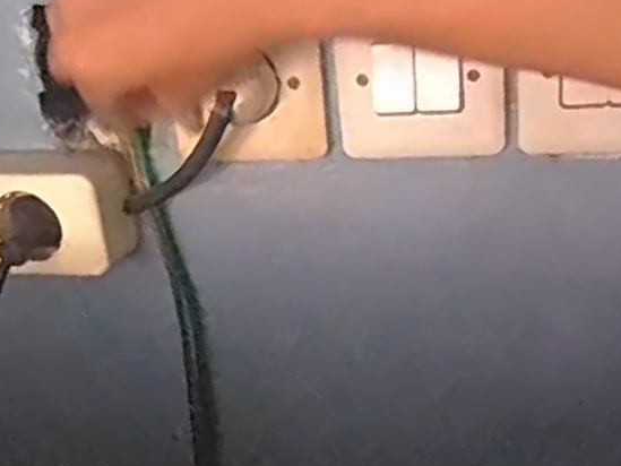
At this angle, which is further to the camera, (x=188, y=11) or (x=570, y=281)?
(x=570, y=281)

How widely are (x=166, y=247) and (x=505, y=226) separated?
0.18 meters

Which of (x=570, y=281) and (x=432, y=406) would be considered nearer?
(x=570, y=281)

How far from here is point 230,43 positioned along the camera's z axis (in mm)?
319

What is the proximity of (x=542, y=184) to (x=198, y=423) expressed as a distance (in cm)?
24.0

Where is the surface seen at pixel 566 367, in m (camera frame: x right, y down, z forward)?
(0.136, 0.071, 0.436)

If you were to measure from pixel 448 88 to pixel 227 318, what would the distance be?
0.19m

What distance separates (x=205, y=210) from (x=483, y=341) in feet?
0.55

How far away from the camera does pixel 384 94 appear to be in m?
0.40

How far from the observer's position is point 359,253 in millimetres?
462

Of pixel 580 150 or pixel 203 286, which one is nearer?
pixel 580 150

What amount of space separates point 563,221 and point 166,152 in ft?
0.69

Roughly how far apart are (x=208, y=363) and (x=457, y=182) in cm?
17.7

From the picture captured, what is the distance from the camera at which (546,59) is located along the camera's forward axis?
284 millimetres

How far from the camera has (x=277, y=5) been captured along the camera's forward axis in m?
0.30

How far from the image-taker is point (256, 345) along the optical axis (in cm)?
48.3

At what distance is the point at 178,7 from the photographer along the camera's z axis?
0.32 meters

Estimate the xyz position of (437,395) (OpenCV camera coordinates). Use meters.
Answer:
(0.072, 0.092, 0.468)

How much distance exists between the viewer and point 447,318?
458 millimetres

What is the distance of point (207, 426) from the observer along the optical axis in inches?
19.40

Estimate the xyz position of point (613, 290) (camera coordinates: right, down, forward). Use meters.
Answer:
(0.153, 0.029, 0.415)

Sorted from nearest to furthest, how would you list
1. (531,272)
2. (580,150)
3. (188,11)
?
(188,11) < (580,150) < (531,272)

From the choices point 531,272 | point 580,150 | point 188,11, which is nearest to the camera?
point 188,11
